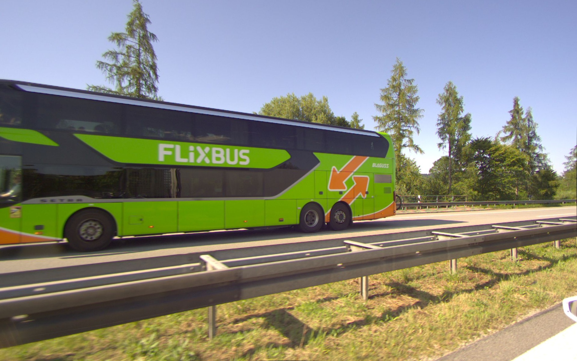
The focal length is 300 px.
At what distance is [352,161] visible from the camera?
11.9 metres

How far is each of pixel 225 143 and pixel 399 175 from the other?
26.5 ft

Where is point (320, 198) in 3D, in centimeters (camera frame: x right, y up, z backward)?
(109, -55, -1100)

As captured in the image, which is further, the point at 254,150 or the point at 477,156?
the point at 477,156

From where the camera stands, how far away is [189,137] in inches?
340

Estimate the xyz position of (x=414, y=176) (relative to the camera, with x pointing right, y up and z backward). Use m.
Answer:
(5.84, 0.30, -13.91)

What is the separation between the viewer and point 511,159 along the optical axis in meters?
32.9

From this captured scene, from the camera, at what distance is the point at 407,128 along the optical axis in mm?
28516

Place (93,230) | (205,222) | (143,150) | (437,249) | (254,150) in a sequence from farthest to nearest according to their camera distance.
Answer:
(254,150), (205,222), (143,150), (93,230), (437,249)

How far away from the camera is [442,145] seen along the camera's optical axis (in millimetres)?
34206

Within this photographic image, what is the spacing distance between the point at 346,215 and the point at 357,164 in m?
2.05

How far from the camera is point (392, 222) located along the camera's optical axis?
1317 cm

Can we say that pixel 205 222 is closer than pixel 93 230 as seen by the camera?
No

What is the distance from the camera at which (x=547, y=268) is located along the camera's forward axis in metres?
5.13

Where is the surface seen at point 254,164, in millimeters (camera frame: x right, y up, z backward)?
(-1200, 584, -9668)

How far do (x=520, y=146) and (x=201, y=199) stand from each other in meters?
45.5

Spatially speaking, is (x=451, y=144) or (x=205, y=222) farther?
(x=451, y=144)

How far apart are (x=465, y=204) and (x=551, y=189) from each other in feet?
88.6

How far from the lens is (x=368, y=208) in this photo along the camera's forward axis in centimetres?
1228

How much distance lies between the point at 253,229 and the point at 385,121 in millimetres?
25733

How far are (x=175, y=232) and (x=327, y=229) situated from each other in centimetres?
531

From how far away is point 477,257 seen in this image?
219 inches

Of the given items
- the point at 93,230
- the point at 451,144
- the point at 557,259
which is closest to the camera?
the point at 557,259
